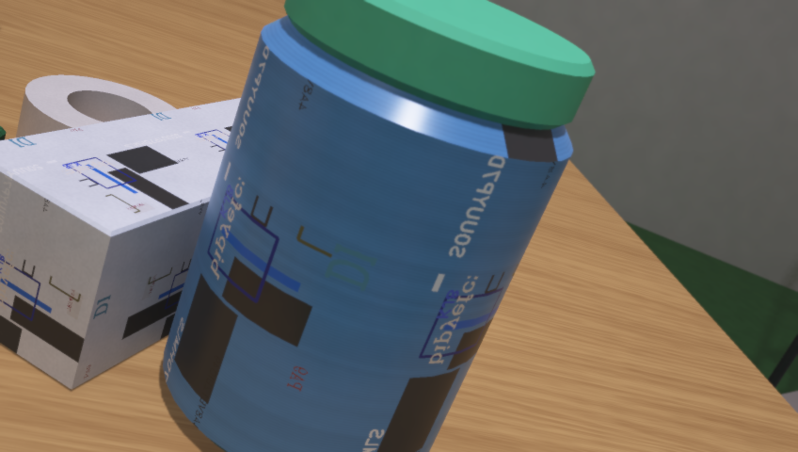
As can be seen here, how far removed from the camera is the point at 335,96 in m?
0.160

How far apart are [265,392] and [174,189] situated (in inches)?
2.41

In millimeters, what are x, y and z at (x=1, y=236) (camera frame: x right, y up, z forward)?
(-93, -3, 195)

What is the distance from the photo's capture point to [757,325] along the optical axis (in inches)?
120.87

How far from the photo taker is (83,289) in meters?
0.189

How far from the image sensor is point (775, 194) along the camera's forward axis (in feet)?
11.554

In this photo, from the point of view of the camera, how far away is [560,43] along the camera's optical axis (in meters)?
0.190

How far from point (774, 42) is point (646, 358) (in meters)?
3.387

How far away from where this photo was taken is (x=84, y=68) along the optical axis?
0.396 m

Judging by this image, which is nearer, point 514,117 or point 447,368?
point 514,117

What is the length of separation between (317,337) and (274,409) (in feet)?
0.070

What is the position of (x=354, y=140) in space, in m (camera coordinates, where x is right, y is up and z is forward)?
(-0.009, 0.016, 0.161)

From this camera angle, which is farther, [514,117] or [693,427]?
[693,427]

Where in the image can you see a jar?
[368, 220]

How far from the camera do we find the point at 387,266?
0.169 m

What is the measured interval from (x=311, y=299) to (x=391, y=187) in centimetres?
3.1

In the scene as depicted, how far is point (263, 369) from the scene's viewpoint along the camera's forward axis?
18.2 cm

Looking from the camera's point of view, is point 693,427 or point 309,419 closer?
point 309,419
